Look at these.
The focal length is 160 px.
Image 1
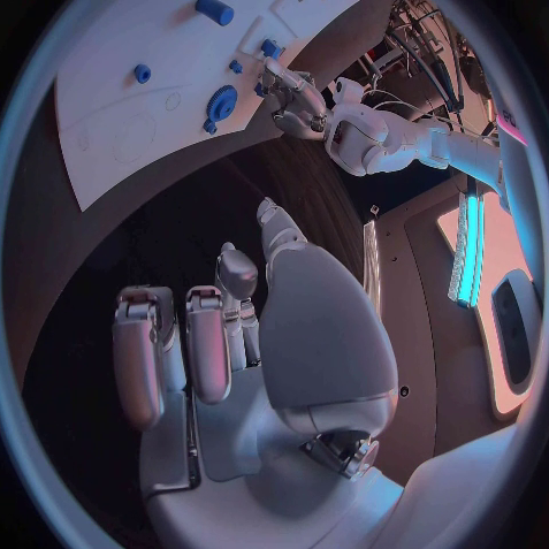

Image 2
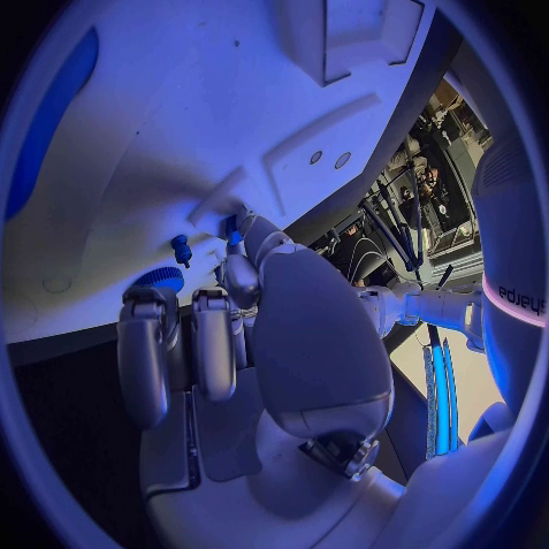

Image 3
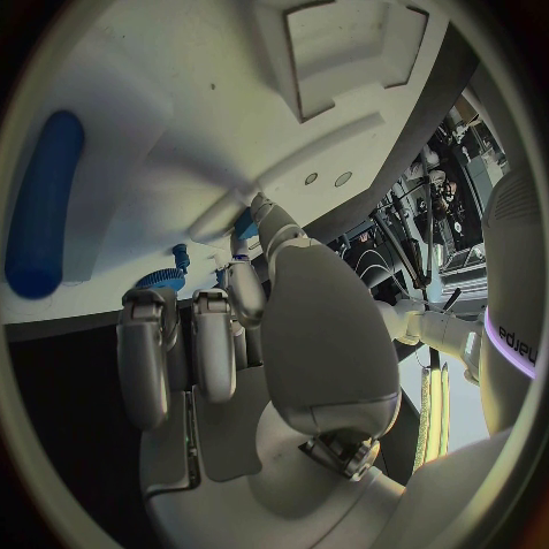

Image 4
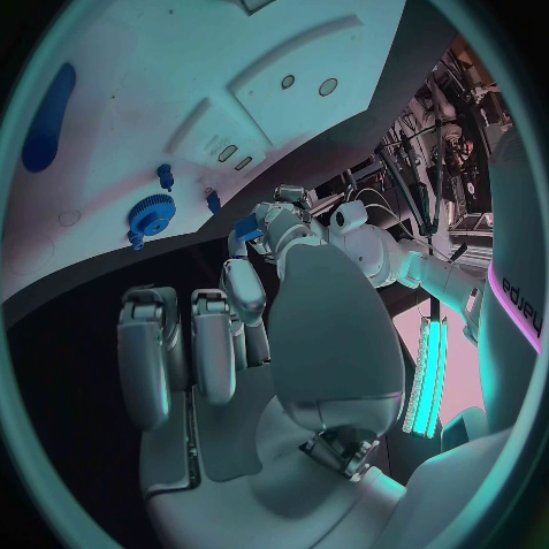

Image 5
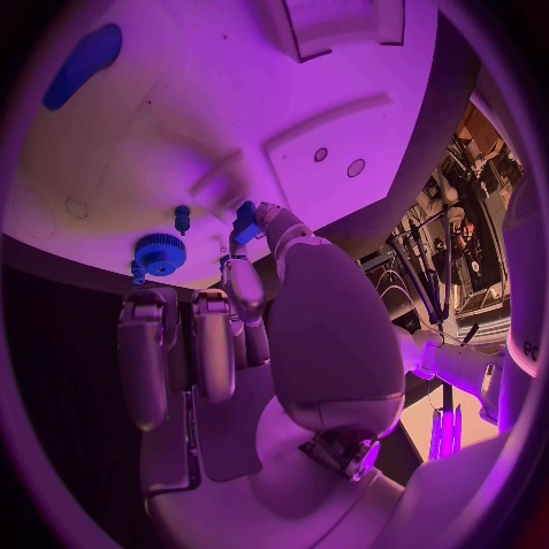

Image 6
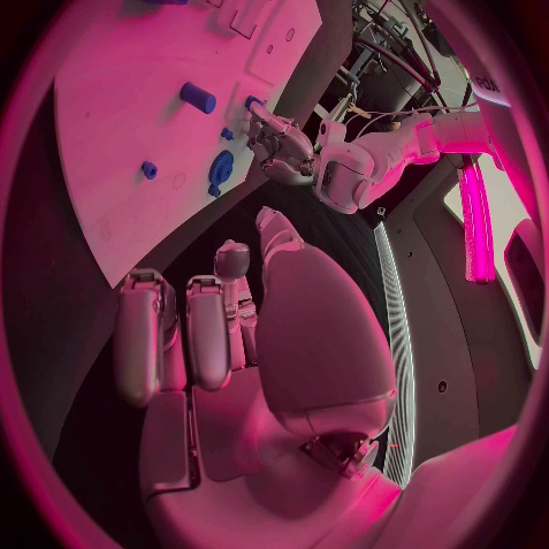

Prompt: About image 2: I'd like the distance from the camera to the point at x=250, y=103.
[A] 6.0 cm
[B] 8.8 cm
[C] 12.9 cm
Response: A

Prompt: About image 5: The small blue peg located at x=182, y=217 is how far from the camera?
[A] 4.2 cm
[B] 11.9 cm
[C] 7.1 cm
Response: B

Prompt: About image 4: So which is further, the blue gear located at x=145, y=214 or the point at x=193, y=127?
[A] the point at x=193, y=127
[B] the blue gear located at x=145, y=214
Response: B

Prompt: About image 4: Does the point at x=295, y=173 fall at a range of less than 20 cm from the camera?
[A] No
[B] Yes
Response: A

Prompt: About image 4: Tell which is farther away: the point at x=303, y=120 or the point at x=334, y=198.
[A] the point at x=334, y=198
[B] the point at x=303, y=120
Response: A

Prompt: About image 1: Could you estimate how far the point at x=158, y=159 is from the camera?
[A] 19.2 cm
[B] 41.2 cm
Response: A

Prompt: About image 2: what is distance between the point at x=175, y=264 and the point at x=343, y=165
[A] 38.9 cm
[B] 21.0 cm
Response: B

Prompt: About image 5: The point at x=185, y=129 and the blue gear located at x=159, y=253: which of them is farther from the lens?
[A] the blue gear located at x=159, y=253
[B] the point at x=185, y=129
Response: A

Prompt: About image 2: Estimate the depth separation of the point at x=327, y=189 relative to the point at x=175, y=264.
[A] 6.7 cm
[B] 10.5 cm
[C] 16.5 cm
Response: A

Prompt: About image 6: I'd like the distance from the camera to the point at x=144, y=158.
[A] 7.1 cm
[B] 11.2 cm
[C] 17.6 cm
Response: B

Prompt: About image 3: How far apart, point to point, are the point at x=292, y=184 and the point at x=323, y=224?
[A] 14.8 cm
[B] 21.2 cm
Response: B

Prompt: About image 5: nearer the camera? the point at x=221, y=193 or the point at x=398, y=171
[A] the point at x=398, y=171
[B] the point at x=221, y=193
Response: B

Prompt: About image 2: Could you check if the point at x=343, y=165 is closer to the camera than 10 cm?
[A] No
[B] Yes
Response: A

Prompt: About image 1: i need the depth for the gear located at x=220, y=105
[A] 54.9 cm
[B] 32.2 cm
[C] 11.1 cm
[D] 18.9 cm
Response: D

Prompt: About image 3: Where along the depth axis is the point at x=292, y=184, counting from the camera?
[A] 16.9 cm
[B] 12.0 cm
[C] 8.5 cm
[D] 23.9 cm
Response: B

